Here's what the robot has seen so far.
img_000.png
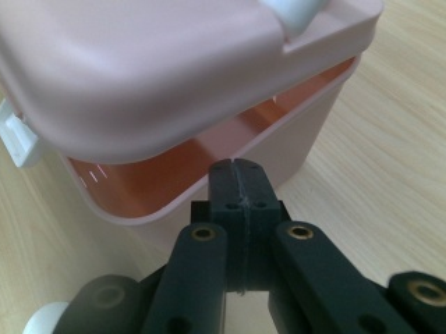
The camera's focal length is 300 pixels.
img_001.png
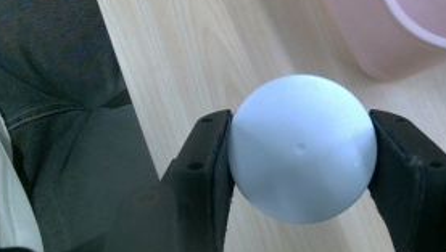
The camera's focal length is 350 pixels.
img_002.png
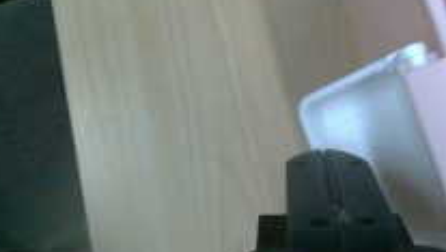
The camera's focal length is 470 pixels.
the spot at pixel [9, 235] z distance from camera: 35 cm
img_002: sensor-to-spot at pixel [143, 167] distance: 23 cm
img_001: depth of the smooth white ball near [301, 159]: 9 cm
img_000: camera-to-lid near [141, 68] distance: 9 cm
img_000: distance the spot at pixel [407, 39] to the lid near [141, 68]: 33 cm
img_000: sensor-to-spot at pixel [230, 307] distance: 22 cm
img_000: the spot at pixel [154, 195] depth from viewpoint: 26 cm
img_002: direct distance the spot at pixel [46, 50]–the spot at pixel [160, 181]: 16 cm
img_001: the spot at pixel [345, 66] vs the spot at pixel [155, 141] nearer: the spot at pixel [345, 66]
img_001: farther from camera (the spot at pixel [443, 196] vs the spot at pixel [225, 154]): the spot at pixel [225, 154]
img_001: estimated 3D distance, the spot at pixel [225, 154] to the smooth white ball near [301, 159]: 2 cm
